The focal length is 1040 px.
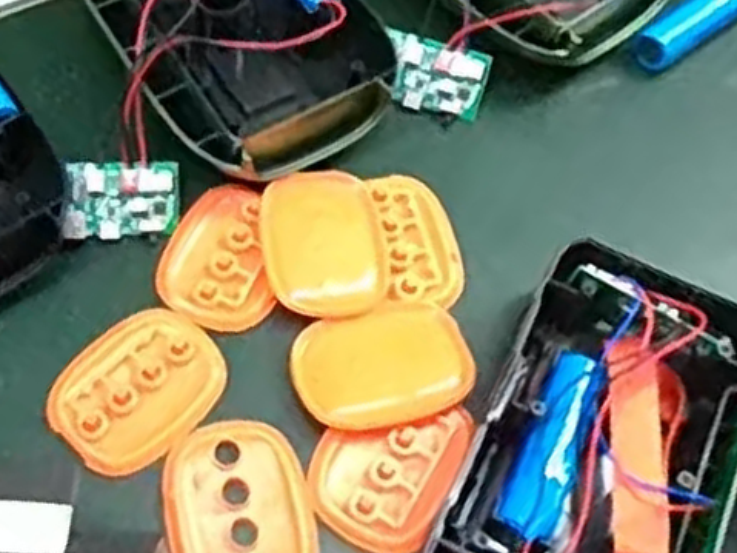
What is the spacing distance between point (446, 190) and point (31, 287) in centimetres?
17.3

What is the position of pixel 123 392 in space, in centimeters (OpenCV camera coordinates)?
(-8.7, 4.1, 36.6)

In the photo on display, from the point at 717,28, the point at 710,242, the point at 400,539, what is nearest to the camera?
the point at 400,539

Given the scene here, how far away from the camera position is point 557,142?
457mm

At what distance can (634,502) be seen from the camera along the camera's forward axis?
1.133ft

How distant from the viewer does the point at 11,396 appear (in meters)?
0.377

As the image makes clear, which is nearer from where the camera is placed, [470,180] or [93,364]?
[93,364]

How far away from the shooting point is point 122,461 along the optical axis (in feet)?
1.168

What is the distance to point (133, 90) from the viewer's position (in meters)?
0.393

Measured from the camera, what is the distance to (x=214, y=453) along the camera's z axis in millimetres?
362

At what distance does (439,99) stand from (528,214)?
0.062m

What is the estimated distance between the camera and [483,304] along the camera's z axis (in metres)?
0.407

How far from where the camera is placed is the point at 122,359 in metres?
0.370

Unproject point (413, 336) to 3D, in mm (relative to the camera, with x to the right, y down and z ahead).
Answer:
(15, 21, 386)

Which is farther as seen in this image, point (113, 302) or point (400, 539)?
point (113, 302)

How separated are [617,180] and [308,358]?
0.158 meters

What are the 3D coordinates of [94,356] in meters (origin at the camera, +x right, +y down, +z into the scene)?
(-0.099, 0.029, 0.369)

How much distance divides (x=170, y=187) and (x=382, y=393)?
4.56 inches

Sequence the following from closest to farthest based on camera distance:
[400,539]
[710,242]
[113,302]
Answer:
[400,539] < [113,302] < [710,242]

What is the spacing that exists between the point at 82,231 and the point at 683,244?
0.782 feet

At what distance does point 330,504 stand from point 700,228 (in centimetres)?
19.2

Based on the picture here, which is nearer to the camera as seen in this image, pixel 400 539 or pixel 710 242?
pixel 400 539

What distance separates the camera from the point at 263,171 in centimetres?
40.7
